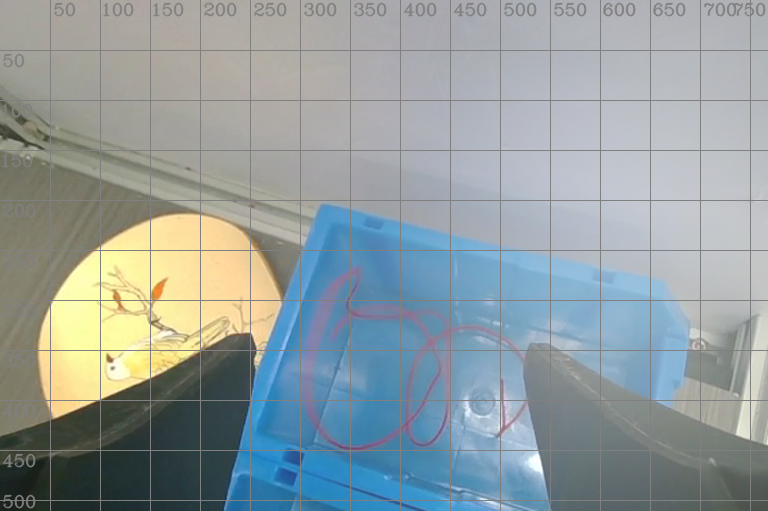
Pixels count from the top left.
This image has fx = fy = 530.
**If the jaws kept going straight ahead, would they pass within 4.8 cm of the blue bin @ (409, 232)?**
no

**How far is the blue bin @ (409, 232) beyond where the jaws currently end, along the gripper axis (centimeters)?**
Roughly 14.6 cm ahead of the tips.

